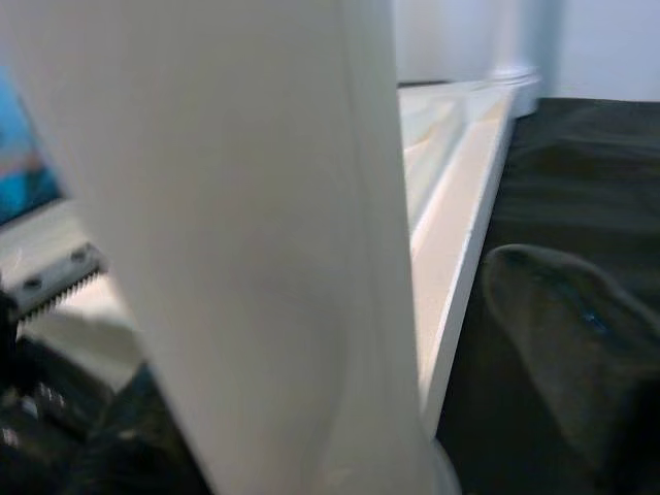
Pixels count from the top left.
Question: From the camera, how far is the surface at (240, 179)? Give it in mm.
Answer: 62 millimeters

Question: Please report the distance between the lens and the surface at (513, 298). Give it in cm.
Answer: 8.0 centimeters

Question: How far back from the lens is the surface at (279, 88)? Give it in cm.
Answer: 5.8 centimeters

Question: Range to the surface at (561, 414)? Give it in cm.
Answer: 7.3 centimeters

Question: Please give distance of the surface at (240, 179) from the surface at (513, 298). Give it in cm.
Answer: 5.6 centimeters

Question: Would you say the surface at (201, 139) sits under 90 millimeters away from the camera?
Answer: yes

